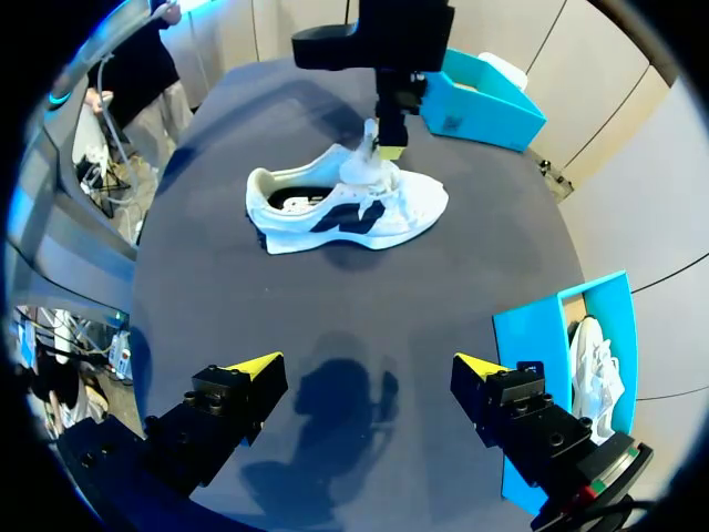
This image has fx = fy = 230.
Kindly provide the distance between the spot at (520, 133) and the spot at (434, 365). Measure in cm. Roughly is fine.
That's roughly 58 cm.
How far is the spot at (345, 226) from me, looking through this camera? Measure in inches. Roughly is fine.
12 in, roughly.
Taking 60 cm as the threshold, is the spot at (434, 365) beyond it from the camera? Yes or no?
no
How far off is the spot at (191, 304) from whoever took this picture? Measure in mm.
Looks like 282 mm.
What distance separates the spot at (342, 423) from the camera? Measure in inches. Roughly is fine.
I'd say 10 in.
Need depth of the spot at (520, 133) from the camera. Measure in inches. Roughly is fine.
The spot at (520, 133) sits about 17 in away.
